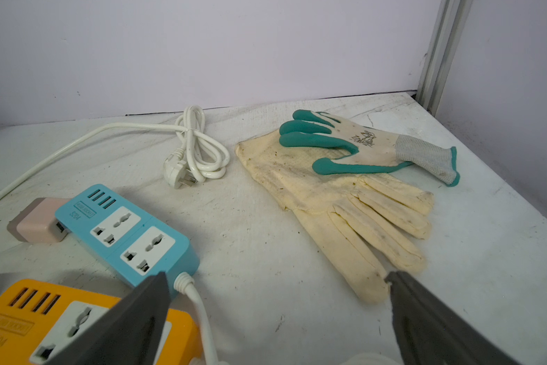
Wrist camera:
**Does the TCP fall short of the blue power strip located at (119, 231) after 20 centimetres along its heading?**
No

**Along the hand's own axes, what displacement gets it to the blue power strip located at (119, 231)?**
Left by 5.8 inches, down by 2.9 inches and forward by 4.0 inches

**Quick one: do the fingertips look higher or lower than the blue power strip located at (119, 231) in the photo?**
Lower

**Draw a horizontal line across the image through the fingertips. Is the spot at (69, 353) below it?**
Yes

